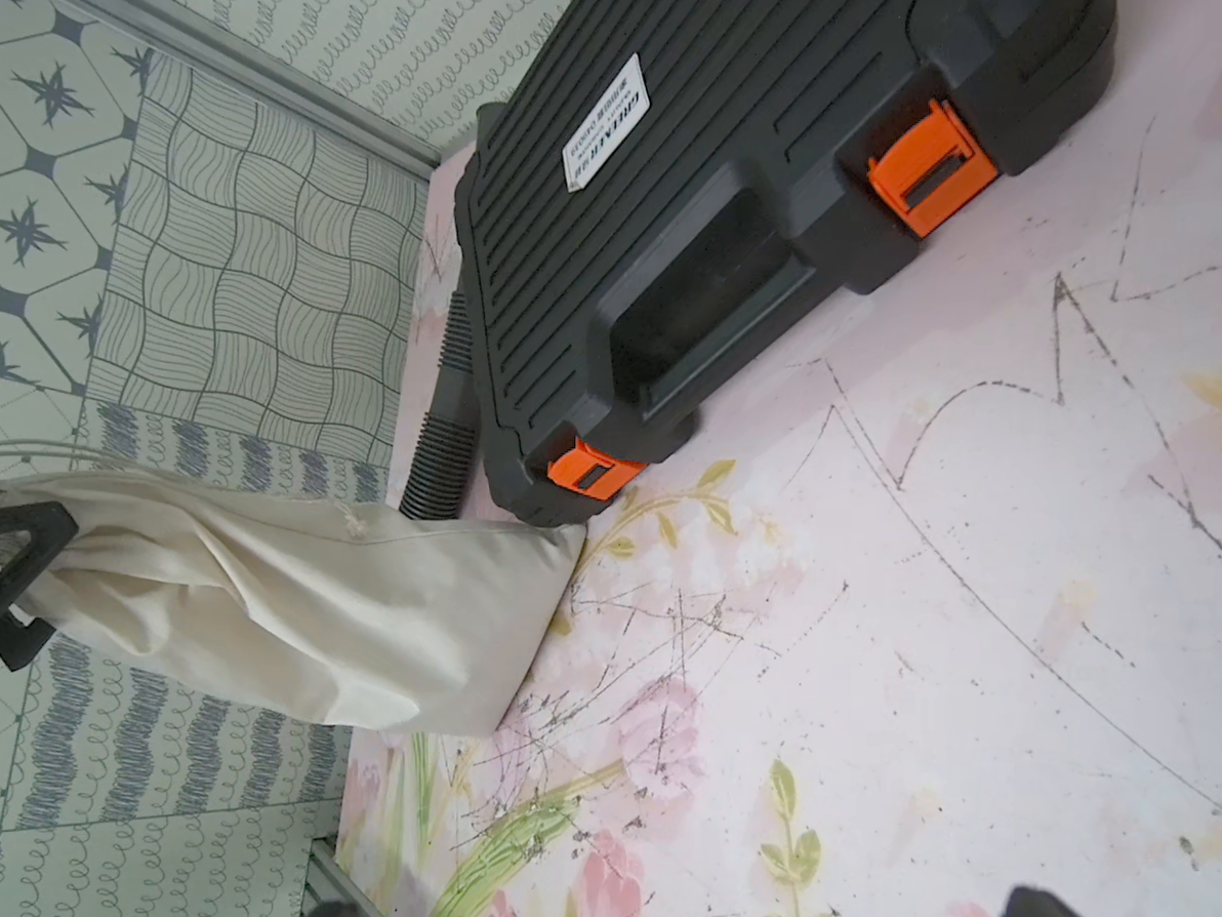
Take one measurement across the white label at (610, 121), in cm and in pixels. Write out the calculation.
Physical size ≈ 6.7 cm
Opposite edges: (566, 179), (642, 79)
Size in the image = √((642 − 566)² + (179 − 79)²) = 126 px
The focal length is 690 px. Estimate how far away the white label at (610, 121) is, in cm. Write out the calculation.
Depth = focal length × physical size ÷ size in the image = 690 × 6.7 ÷ 126 = 36.7 cm
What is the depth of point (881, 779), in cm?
30.7
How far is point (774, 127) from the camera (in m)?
0.30
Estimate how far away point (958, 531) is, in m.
0.30
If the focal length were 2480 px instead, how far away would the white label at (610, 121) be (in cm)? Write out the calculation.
Depth = focal length × physical size ÷ size in the image = 2480 × 6.7 ÷ 126 = 131.9 cm
